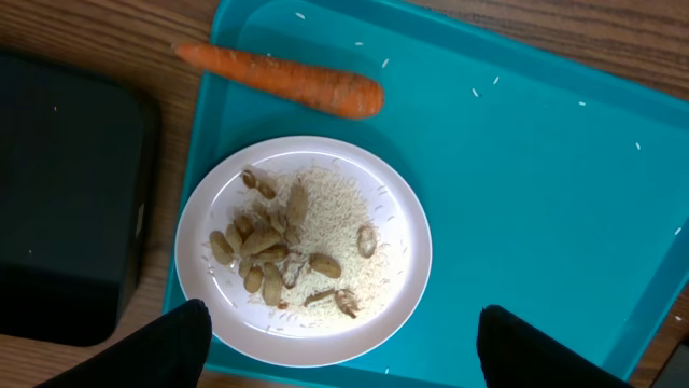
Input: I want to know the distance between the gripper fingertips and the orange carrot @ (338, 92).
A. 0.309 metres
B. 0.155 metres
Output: B
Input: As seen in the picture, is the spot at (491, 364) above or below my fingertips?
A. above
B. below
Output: B
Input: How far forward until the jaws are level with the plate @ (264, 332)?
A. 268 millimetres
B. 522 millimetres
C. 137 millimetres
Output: C
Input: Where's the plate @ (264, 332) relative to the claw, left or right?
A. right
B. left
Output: B
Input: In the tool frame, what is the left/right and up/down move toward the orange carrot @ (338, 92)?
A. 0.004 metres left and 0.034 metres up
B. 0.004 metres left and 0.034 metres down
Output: A
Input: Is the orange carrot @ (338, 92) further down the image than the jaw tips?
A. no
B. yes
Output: A
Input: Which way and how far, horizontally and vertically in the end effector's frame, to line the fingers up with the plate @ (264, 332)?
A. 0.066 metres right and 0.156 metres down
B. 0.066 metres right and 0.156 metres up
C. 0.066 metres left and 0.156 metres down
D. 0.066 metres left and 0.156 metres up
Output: C
